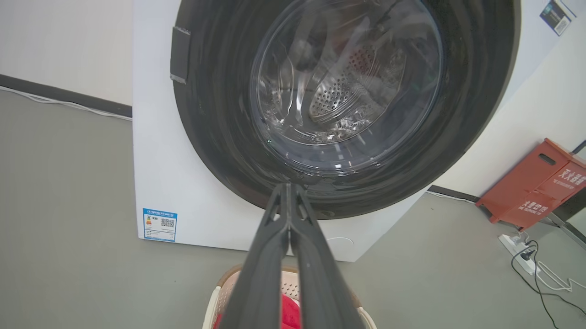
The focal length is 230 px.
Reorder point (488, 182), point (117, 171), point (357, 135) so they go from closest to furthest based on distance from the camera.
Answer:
point (357, 135) < point (117, 171) < point (488, 182)

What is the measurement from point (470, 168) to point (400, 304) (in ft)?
2.623

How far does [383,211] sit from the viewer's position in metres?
0.509

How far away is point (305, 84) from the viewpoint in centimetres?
36.0

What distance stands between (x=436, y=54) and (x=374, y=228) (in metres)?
0.399

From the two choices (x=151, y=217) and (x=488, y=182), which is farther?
(x=488, y=182)

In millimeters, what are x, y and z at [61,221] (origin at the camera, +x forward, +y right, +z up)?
(471, -514, -140)

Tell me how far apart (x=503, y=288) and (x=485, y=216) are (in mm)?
491

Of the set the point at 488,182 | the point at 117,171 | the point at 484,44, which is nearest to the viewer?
the point at 484,44

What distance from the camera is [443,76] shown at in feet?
1.081

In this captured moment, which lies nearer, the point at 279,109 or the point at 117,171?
the point at 279,109

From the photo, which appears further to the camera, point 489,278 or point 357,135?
point 489,278

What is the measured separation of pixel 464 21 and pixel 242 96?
1.033 ft

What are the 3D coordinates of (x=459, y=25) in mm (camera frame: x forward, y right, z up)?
(281, 222, 177)

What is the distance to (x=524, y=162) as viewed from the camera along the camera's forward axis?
1.034 metres

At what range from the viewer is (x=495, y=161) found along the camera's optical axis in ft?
3.408

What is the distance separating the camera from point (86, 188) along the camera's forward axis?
1.803 feet

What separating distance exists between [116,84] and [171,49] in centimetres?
67.6

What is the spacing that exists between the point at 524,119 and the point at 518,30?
964 millimetres

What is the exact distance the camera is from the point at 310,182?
0.406 meters

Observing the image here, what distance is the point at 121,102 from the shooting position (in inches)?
30.19

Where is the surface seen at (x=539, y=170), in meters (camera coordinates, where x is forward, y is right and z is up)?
(0.975, 1.156, -0.052)

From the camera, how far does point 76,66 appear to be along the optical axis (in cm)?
69.8
